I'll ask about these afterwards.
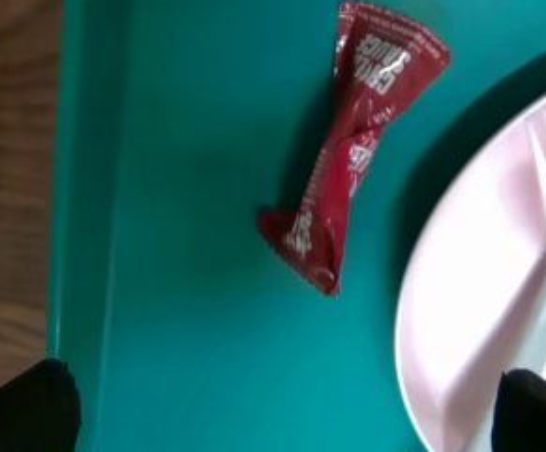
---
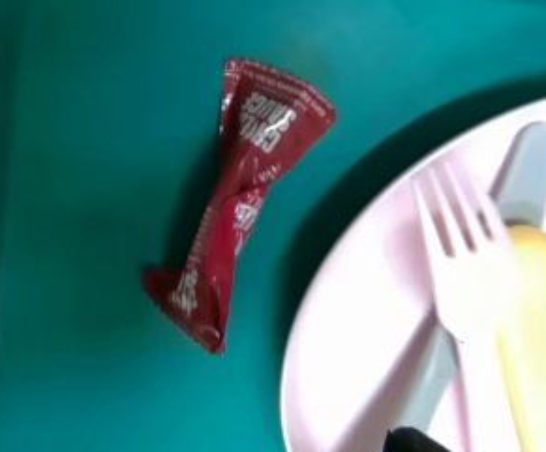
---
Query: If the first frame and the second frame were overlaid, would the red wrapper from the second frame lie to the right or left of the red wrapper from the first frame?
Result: left
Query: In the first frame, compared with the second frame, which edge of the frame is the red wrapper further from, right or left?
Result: left
